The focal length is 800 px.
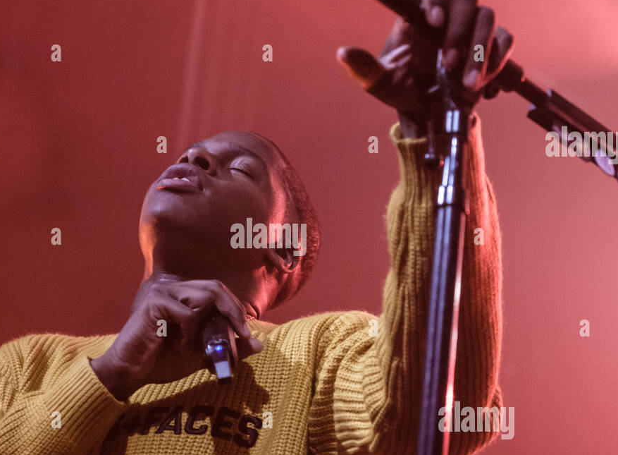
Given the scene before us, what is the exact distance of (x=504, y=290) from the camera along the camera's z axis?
8.74 feet

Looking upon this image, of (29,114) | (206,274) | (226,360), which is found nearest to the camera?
(226,360)

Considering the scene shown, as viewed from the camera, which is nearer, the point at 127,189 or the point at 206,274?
the point at 206,274

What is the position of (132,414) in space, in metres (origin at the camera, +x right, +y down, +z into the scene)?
(-0.27, 0.29, 1.20)

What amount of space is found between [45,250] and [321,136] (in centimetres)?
97

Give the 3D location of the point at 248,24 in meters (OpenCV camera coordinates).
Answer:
(-0.19, -0.63, 2.52)

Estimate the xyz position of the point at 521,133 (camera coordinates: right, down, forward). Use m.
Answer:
(0.70, -0.31, 2.68)

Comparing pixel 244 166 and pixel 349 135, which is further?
pixel 349 135

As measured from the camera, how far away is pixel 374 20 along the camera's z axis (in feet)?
8.46

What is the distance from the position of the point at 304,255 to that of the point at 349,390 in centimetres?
55

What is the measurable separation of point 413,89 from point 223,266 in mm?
631

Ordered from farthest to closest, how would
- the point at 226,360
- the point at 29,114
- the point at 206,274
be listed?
the point at 29,114, the point at 206,274, the point at 226,360

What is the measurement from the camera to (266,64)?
2.52m

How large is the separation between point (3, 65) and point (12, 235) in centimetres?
53

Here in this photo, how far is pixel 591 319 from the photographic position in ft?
8.87

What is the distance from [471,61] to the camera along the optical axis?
781mm

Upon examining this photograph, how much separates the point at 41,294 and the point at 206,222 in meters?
1.41

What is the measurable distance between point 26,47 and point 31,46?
2 centimetres

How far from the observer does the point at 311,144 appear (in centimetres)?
258

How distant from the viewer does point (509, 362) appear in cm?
269

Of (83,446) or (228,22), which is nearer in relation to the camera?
(83,446)

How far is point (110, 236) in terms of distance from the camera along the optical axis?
258 centimetres

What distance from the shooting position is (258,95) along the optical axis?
2.52m
